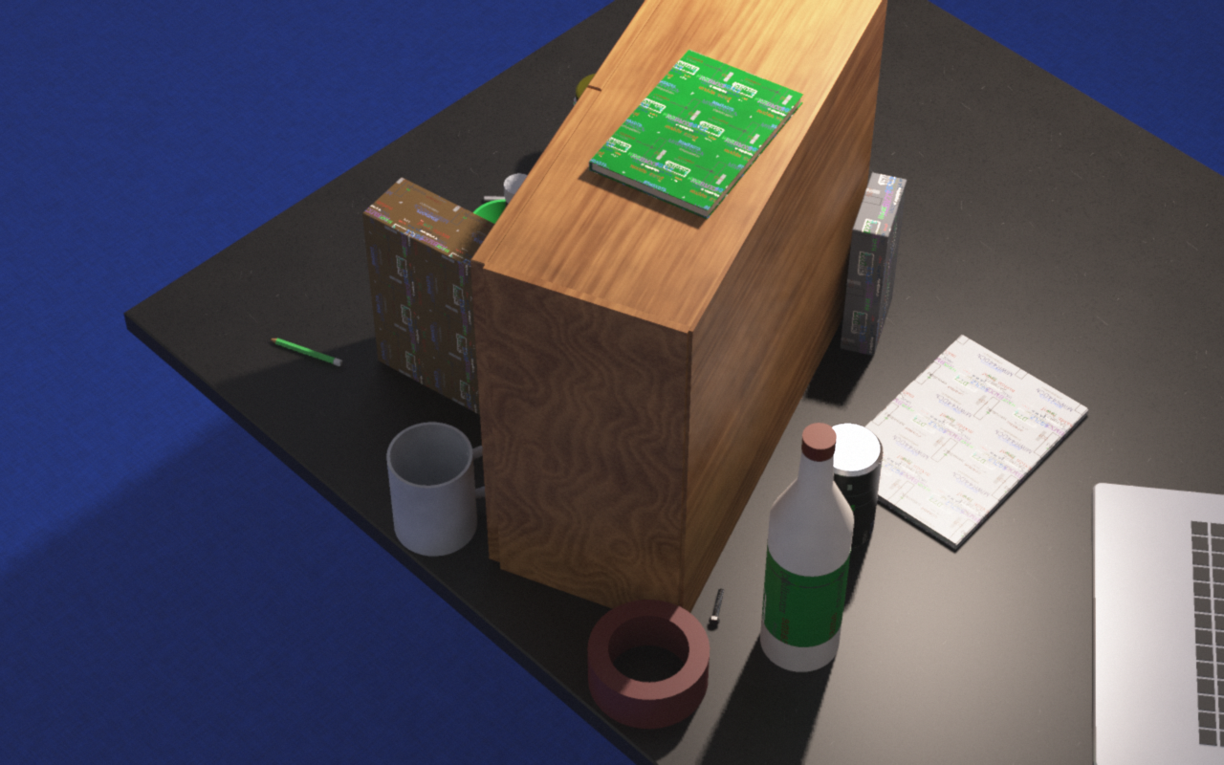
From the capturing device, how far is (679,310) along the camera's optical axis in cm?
201.8

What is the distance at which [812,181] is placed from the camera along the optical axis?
2.248m

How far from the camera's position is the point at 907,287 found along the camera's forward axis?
8.599ft

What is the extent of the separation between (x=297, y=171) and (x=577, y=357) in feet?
6.855

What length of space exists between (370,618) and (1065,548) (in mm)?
1354

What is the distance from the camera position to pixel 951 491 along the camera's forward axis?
2419 mm

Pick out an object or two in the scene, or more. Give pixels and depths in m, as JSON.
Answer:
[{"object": "box", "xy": [872, 263], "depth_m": 2.454}, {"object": "bottle", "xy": [807, 560], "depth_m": 2.156}]

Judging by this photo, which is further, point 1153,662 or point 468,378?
point 468,378

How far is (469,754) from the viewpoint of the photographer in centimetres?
331.0

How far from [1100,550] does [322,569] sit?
1471mm

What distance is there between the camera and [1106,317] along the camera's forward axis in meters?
2.590

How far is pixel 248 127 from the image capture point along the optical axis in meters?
4.156

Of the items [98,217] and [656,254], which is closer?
[656,254]

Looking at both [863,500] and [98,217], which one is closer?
[863,500]

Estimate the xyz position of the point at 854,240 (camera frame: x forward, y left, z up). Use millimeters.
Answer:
(2438, -246, 144)

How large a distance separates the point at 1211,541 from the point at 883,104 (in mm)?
711

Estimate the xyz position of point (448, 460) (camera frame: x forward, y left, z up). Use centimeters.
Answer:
(238.7, 16.2, -7.7)

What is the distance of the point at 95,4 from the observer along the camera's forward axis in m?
4.377
